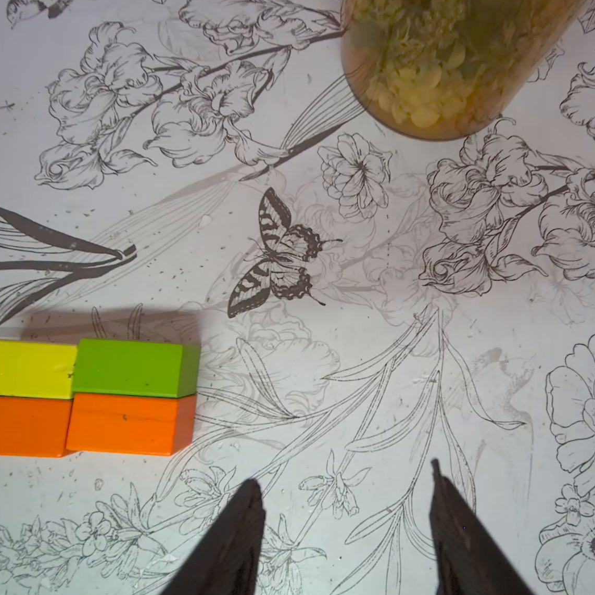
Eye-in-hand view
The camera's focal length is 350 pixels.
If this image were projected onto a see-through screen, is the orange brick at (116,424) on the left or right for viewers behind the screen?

Right

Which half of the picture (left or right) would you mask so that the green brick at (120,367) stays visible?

Right

